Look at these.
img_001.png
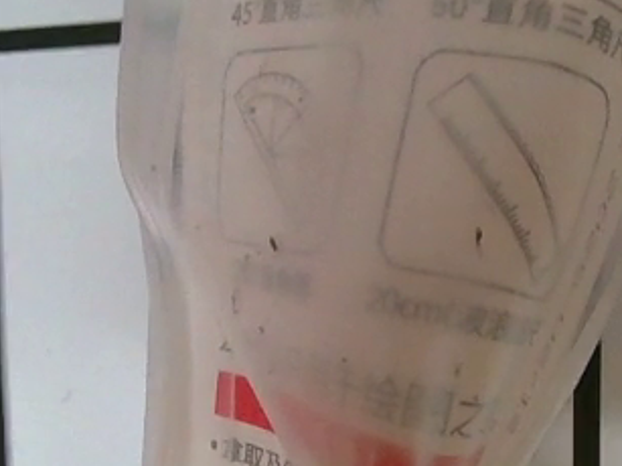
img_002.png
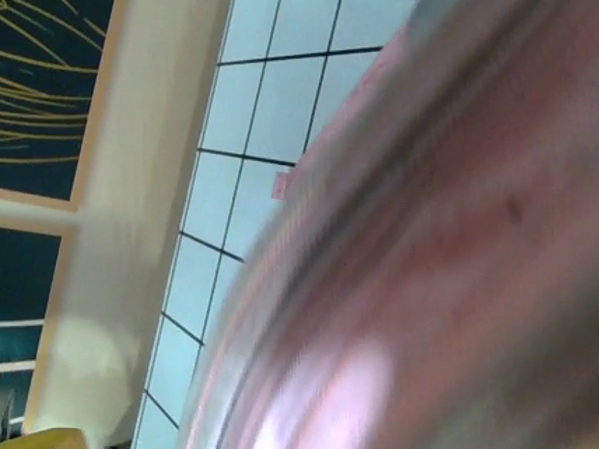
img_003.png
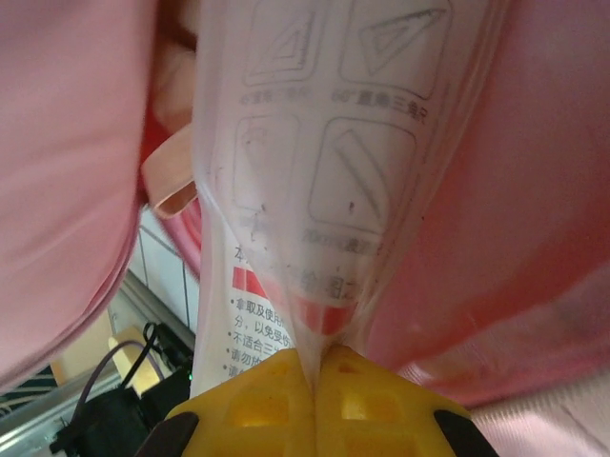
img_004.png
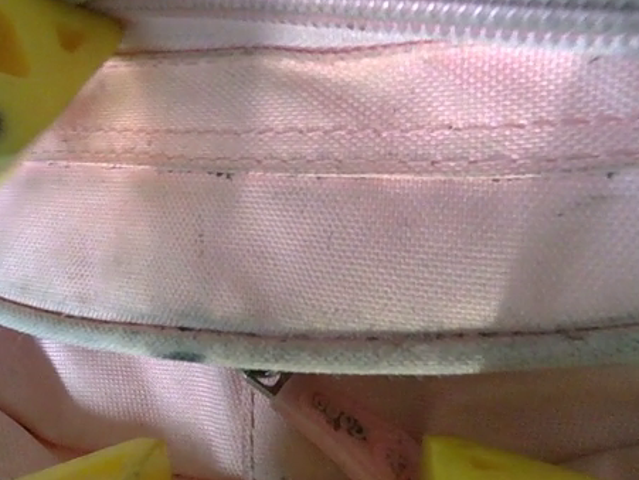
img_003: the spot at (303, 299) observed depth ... 8.8 centimeters
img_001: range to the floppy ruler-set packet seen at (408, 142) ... 8.9 centimeters
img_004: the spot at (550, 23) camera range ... 6.8 centimeters
